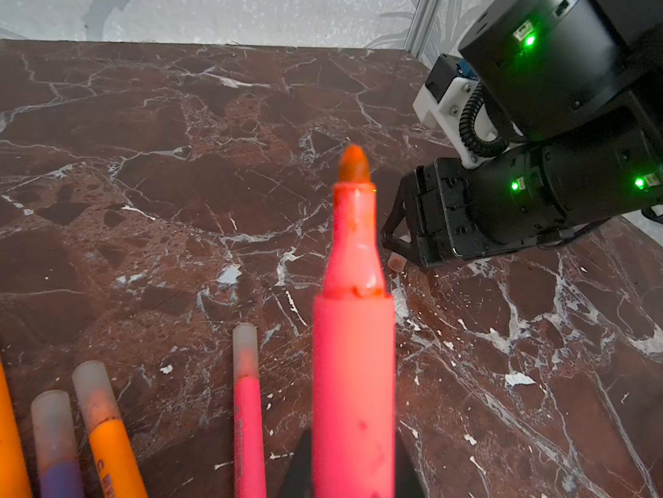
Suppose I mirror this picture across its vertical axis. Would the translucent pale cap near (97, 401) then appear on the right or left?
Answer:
right
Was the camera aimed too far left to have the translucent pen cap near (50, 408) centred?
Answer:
no
